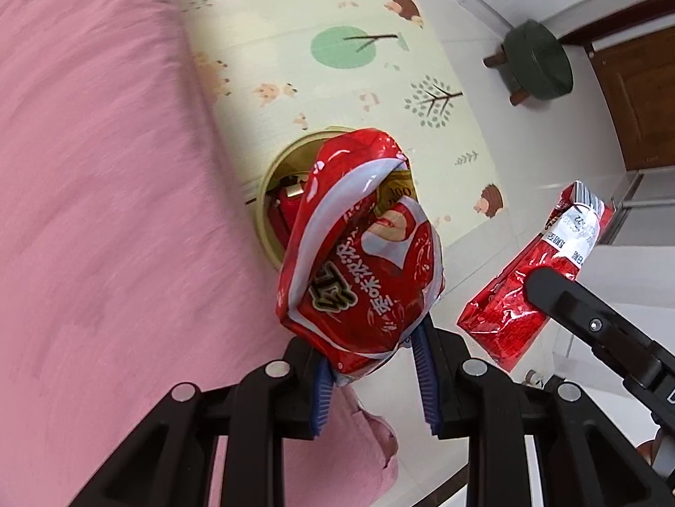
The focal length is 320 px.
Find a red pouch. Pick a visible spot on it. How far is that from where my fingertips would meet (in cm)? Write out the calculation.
Where the fingertips would meet: at (375, 313), depth ≈ 13.1 cm
Red pouch: at (361, 274), depth ≈ 8.6 cm
Ahead = object depth - fingertip depth = 8.6 - 13.1 = -4.5 cm
Right of the fingertips ≈ -0.4 cm
Down from the fingertips ≈ -2.3 cm
Straight-line distance = √(ahead² + right² + down²) = √((-4.5)² + (-0.4)² + (-2.3)²) = 5.1 cm
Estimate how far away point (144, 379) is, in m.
0.175
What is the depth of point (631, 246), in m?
1.052
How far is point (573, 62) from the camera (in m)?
1.499
